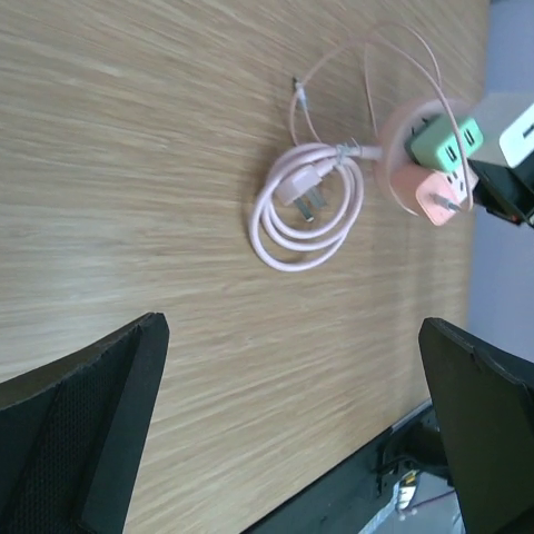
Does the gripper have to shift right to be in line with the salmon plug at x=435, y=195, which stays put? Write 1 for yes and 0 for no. 1
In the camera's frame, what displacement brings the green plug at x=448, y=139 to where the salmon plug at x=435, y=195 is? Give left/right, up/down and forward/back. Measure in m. left: 0.005 m; down: 0.037 m; forward: 0.017 m
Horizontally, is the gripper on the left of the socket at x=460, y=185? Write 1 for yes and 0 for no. 1
